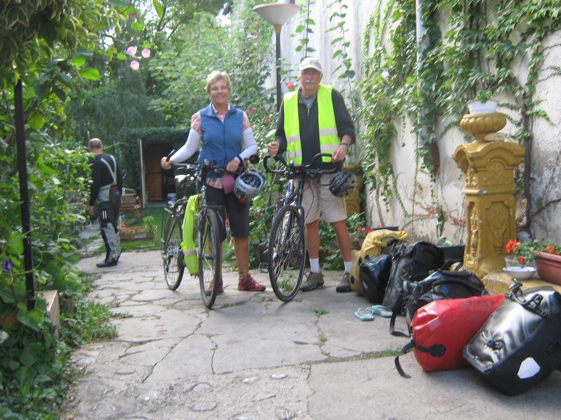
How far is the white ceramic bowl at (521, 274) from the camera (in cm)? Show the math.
Opposite edges: (503, 271), (536, 271)
Actual size ≈ 20.9 cm
Size in the image = 536 − 503 = 33 px
Focal length ≈ 630 px
Distance = focal length × actual size ÷ size in the image = 630 × 20.9 ÷ 33 = 399.0 cm
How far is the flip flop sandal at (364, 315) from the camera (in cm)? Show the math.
Opposite edges: (354, 314), (373, 314)
Actual size ≈ 14.1 cm
Size in the image = 373 − 354 = 19 px
Distance = focal length × actual size ÷ size in the image = 630 × 14.1 ÷ 19 = 467.5 cm
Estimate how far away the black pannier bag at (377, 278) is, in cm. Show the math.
Opposite edges: (382, 253), (377, 304)
Actual size ≈ 39.6 cm
Size in the image = √((382 − 377)² + (304 − 253)²) = 51 px
Distance = focal length × actual size ÷ size in the image = 630 × 39.6 ÷ 51 = 489.2 cm
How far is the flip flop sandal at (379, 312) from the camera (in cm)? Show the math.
Opposite edges: (368, 307), (392, 314)
Actual size ≈ 17.8 cm
Size in the image = √((392 − 368)² + (314 − 307)²) = 25 px
Distance = focal length × actual size ÷ size in the image = 630 × 17.8 ÷ 25 = 448.6 cm
